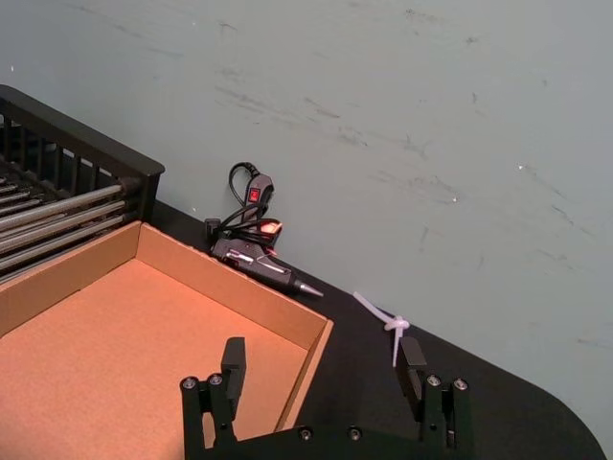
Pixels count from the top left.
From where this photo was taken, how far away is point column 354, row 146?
37.7 cm, roughly.
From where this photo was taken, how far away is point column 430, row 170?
36.5 cm, roughly.
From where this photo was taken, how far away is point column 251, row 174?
41.4 cm, roughly.
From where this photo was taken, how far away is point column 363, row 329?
39.5 cm, roughly.
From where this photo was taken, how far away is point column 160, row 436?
23.1 cm, roughly.
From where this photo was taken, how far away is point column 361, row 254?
41.7 cm, roughly.
